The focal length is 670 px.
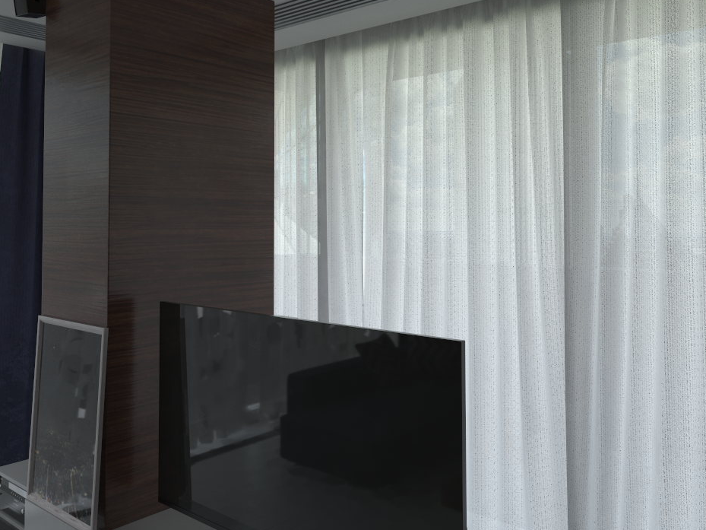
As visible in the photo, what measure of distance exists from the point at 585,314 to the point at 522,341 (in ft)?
0.97

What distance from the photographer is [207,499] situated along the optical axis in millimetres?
2261

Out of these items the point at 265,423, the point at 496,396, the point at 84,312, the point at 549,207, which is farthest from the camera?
the point at 496,396

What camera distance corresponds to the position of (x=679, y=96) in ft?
8.09

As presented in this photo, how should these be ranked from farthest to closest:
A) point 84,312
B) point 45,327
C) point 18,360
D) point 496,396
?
point 18,360 → point 496,396 → point 45,327 → point 84,312

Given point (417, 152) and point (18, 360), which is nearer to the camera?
point (417, 152)

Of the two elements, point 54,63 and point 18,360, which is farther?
point 18,360

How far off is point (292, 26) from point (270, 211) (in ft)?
3.29

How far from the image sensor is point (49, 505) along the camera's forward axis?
8.39 feet

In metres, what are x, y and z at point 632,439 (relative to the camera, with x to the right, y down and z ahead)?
(1.07, 0.66, 2.68)

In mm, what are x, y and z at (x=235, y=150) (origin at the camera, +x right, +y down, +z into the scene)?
(-487, -473, 2750)

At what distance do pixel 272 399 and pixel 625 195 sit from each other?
1.61 meters

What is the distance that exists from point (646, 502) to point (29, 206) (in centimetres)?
334

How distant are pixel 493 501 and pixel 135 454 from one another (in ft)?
5.31

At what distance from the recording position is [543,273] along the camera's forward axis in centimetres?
289

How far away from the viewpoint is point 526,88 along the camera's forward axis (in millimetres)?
2912

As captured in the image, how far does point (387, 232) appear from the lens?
3362mm

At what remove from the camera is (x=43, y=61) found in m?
3.74

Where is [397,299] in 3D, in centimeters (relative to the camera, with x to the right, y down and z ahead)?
(23, 17, 343)

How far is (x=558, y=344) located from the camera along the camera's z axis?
2882mm

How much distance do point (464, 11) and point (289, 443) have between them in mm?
2110

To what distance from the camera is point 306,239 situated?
3.79 meters

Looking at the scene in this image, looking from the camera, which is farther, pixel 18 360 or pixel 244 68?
pixel 18 360
